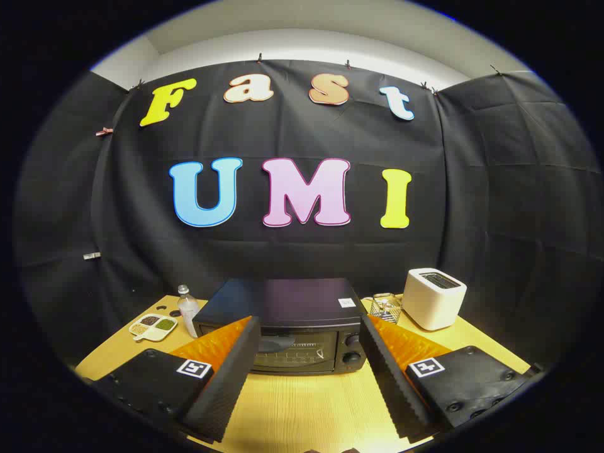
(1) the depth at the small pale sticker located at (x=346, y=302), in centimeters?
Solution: About 37.2 cm.
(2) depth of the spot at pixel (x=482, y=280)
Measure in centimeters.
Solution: Roughly 76.4 cm from the viewpoint.
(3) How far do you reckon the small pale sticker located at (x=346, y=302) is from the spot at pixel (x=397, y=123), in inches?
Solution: About 40.0 in.
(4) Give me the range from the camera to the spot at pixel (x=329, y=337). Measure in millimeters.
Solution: It's 301 mm away.
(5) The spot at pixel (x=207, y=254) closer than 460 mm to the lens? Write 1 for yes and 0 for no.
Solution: 0
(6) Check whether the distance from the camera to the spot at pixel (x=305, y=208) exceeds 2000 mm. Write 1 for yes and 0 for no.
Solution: 0
